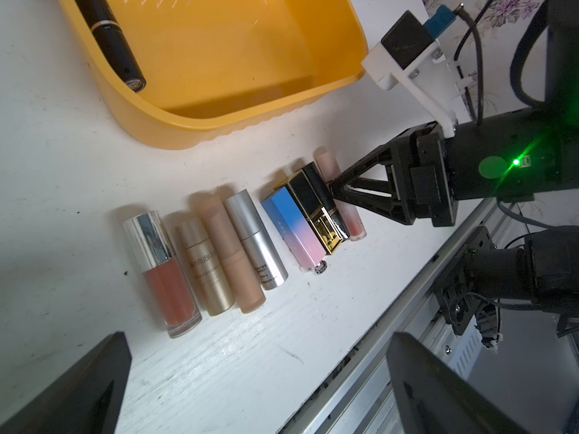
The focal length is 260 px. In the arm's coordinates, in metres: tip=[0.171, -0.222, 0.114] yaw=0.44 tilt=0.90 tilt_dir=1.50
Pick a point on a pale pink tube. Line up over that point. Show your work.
Pale pink tube: pixel (326, 162)
Where the gripper would land: (197, 319)
Offset right in the picture ≈ 0.123 m
Offset up in the picture ≈ 0.129 m
Picture right, in the arm's axes = (cos(yaw), sin(yaw)) = (cos(0.44), sin(0.44)) = (0.905, 0.426)
Picture up, in the arm's axes = (-sin(yaw), cos(yaw)) = (-0.426, 0.905)
Move = offset right × picture right + offset up × picture up = 0.123 × (0.905, 0.426) + 0.129 × (-0.426, 0.905) = (0.056, 0.169) m
Target = tip + move = (0.171, -0.222) + (0.056, 0.169) = (0.227, -0.053) m
Length of the move = √(0.056² + 0.169²) = 0.178 m
Lined up already (within 0.02 m)? 0.178 ≥ 0.02, so no
